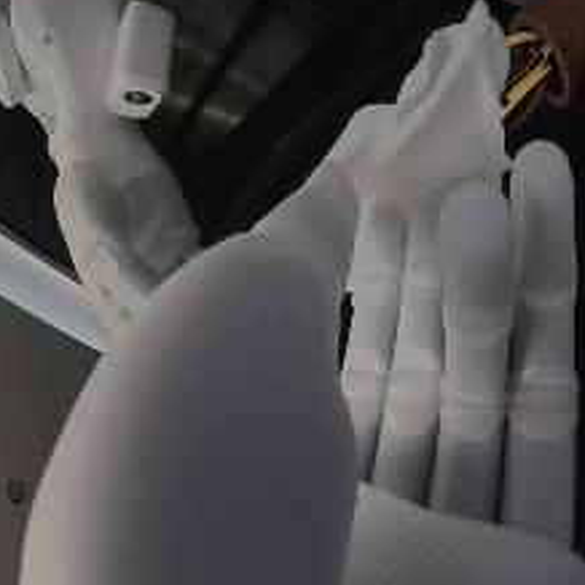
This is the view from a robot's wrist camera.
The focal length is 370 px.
Please report the distance between the lens and the point at (323,14). Give it in centimeters. Just the number. Answer: 99.0
Tell me the distance from the viewpoint to the point at (267,183). Give it in centimeters. Just the number. Answer: 114.6
How far off is the point at (52,419) from whoever took this picture? Give it in centimeters. Just the number. Answer: 119.0
Depth-wise, which is further back, the point at (299,95) or the point at (221,197)? Answer: point at (221,197)
Camera distance of the point at (28,476)? Give it in centimeters. Just the number. Answer: 103.1
